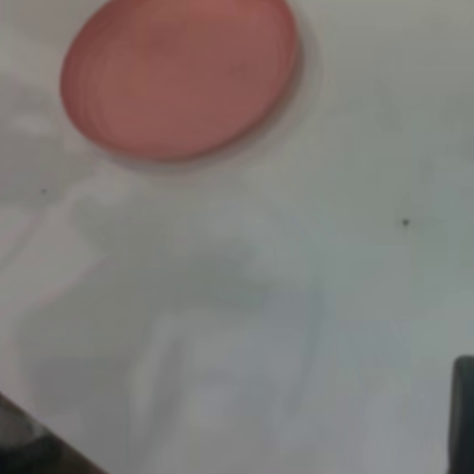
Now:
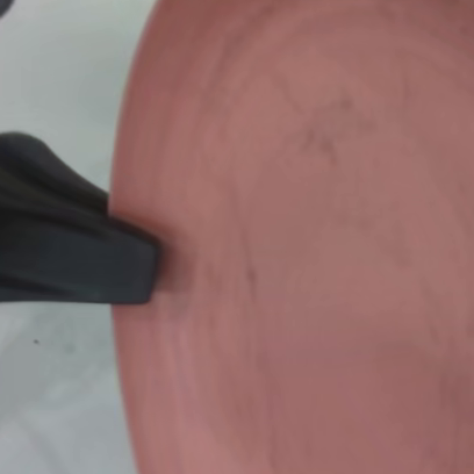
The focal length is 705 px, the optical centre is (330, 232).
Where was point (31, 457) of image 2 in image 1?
[27, 285]
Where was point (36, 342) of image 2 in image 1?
[43, 193]
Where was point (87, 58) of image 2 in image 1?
out of view
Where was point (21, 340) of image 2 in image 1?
[27, 189]
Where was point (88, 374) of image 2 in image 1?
[94, 228]
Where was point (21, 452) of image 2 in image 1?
[17, 280]
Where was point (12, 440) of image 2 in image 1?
[8, 269]
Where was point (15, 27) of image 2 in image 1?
out of view
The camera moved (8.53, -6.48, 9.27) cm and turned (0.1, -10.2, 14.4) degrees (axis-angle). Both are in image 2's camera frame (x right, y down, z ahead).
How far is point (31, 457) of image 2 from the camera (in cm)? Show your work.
Match in image 1: (27, 285)
Lens distortion: small
Corrected for the turn = (27, 285) rotated by (-0.1, 10.2, -14.4) degrees = (186, 338)
Shift in x = 186 − 31 = 155 px
Pixels from centre = 186 − 330 = -144 px
Depth = (focal length × move right − pixels from centre × move ahead) ÷ shift = (705 × 8.53 − (-144) × 9.27) ÷ 155 = (6013.65 − (-1334.88)) ÷ 155 = 7348.53 ÷ 155 = 47.4 cm
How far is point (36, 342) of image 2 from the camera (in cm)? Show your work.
Match in image 1: (43, 193)
Lens distortion: small
Corrected for the turn = (43, 193) rotated by (-0.1, 10.2, -14.4) degrees = (179, 250)
Shift in x = 179 − 36 = 143 px
Pixels from centre = 179 − 330 = -151 px
Depth = (focal length × move right − pixels from centre × move ahead) ÷ shift = (705 × 8.53 − (-151) × 9.27) ÷ 143 = (6013.65 − (-1399.77)) ÷ 143 = 7413.42 ÷ 143 = 51.8 cm
